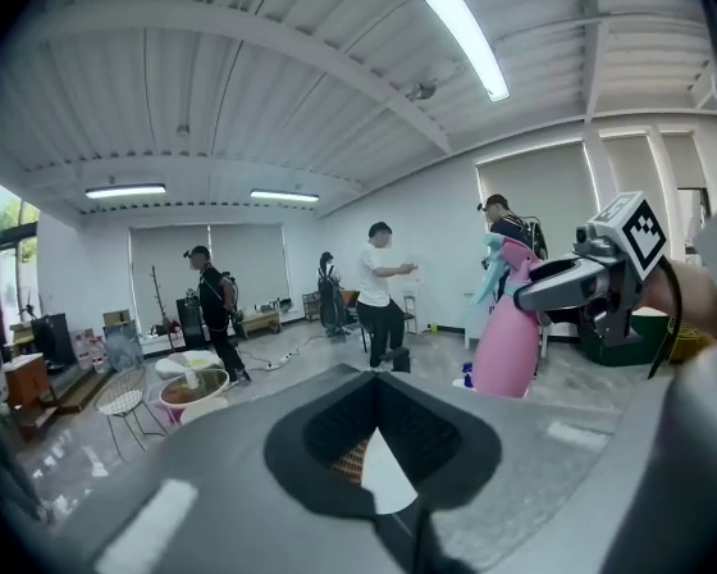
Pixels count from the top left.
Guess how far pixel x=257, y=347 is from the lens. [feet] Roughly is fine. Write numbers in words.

ten feet

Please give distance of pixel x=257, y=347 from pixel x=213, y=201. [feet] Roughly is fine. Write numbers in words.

ten feet

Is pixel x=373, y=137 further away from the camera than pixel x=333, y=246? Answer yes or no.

no

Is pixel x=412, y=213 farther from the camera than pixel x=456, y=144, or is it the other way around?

pixel x=412, y=213

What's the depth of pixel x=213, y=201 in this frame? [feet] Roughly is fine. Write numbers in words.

ten feet

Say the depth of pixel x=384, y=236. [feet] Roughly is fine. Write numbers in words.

six feet

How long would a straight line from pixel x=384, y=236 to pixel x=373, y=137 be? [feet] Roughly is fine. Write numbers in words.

five feet

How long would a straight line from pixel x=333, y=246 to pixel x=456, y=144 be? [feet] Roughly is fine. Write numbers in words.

eleven feet

